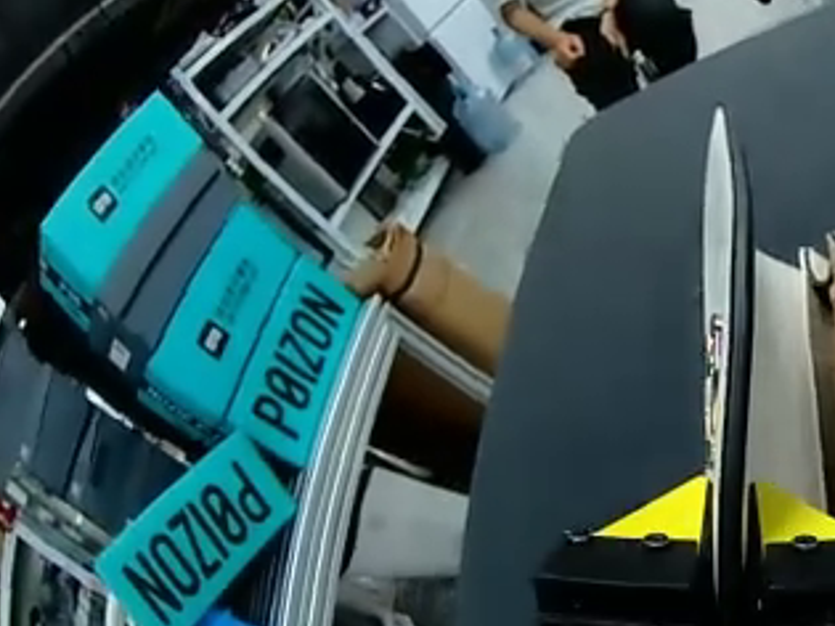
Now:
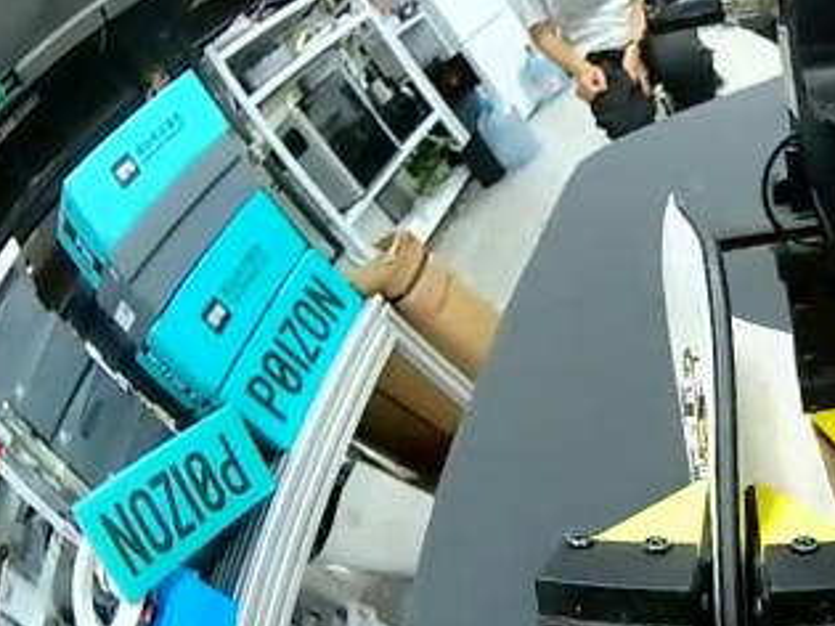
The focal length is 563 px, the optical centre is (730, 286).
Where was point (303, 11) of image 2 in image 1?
[265, 21]
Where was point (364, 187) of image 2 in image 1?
[345, 188]
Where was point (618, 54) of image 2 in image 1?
[595, 21]
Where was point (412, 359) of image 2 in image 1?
[418, 356]
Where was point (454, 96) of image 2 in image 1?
[426, 86]
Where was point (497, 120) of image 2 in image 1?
[472, 106]
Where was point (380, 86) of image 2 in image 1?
[351, 85]
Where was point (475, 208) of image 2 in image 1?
[459, 196]
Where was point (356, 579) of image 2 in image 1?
[386, 587]
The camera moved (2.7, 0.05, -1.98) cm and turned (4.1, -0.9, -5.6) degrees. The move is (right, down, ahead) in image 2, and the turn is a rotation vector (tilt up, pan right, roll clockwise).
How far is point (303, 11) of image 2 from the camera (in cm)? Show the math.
Same point in image 1: (265, 21)
Lens distortion: too large to triangulate
Depth ≈ 234.8 cm
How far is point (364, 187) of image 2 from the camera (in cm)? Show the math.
Same point in image 1: (345, 188)
Lens distortion: too large to triangulate
Depth ≈ 265.0 cm
